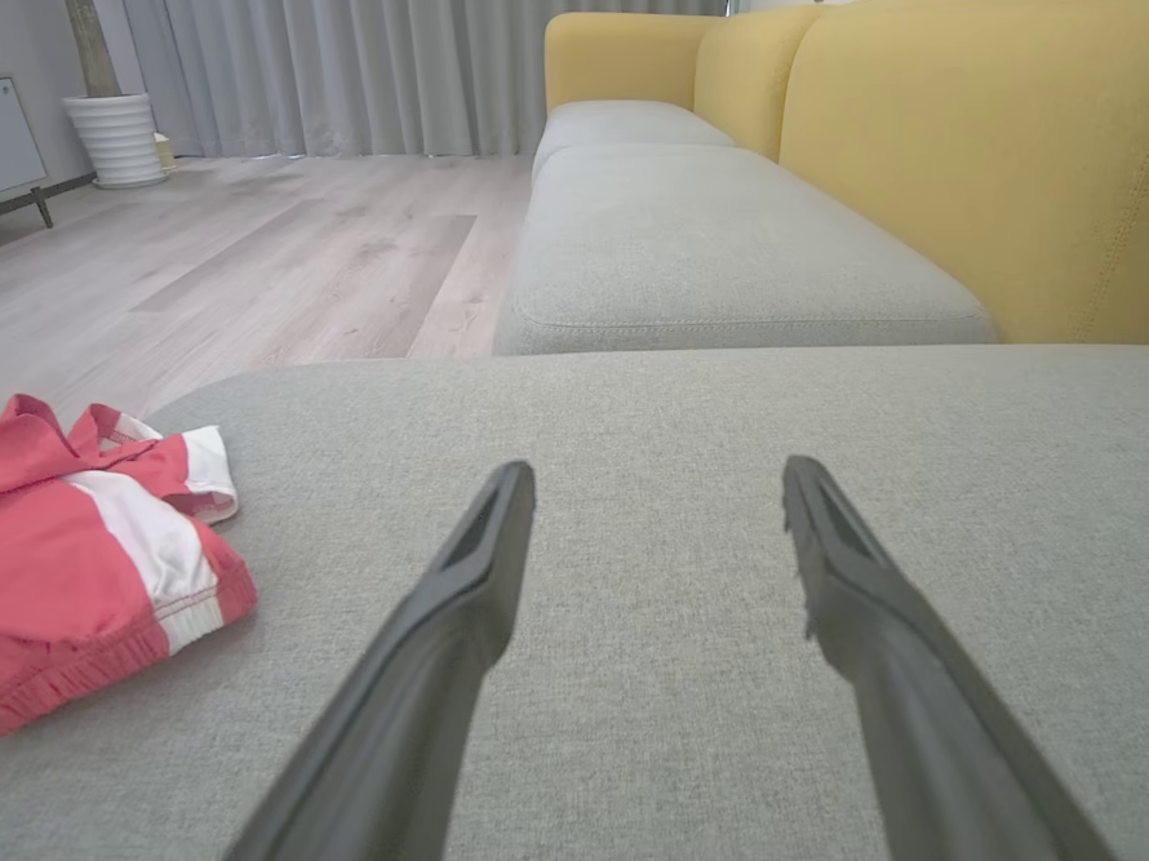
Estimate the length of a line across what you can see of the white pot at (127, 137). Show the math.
Physical size: about 28.3 cm
Edges: (84, 147), (152, 132)
Apparent size = sqrt((152 - 84)^2 + (147 - 132)^2) = 70 px
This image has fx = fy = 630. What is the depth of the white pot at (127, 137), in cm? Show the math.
Distance from the camera = focal length * physical size / apparent size = 630 * 28.3 / 70 = 254.7 cm
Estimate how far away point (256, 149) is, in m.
3.42
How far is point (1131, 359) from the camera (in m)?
0.49
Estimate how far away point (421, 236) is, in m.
2.08
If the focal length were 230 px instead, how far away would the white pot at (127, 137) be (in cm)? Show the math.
Distance from the camera = focal length * physical size / apparent size = 230 * 28.3 / 70 = 93.0 cm
